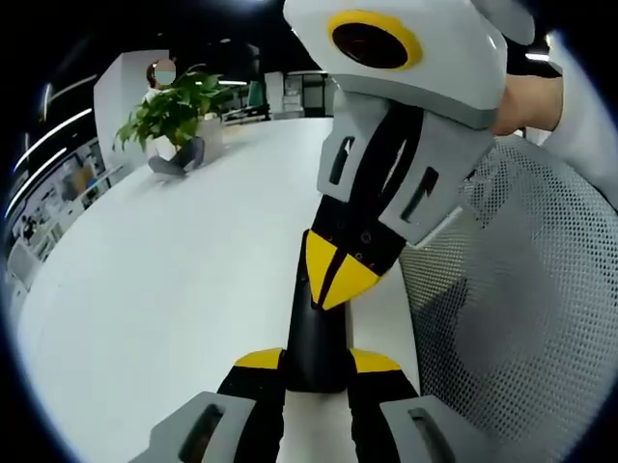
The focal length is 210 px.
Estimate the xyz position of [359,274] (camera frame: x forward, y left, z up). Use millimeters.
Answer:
(106, -21, -14)

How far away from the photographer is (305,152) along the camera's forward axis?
1.558ft

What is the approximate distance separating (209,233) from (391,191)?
0.734 feet

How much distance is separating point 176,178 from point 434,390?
0.627 meters

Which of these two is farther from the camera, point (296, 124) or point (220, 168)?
point (296, 124)

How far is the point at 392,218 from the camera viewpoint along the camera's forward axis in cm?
8.9

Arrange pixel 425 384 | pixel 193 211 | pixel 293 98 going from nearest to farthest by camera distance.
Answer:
pixel 425 384 → pixel 193 211 → pixel 293 98

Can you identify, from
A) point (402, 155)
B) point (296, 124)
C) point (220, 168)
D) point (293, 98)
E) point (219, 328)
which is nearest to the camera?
point (402, 155)

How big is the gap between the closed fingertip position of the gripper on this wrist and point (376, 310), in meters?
0.054

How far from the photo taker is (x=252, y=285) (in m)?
0.172

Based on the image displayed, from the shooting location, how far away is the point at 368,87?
6.4 centimetres

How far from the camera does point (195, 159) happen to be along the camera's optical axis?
17.49 inches

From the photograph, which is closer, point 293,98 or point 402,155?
point 402,155

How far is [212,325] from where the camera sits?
140 millimetres

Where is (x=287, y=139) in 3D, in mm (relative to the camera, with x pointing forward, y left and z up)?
(631, 114, 380)

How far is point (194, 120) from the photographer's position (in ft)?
1.319

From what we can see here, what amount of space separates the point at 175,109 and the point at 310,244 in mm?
583

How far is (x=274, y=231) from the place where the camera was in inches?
9.00

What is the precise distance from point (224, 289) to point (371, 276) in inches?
5.18

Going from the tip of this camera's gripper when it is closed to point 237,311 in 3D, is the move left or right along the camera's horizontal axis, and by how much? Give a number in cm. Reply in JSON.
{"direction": "left", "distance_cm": 6.5}

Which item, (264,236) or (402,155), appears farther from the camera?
(264,236)

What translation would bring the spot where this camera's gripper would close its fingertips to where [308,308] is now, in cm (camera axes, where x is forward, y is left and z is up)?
(0.8, 0.5, 1.1)

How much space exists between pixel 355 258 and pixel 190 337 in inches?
5.60

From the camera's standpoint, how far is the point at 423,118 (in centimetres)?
6.3

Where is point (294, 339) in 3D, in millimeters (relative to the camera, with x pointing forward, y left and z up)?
(118, 16, -57)

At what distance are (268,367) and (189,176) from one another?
0.513 m

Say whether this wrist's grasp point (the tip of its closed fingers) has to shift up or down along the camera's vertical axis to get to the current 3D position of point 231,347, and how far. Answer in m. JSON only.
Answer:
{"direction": "down", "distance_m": 0.022}
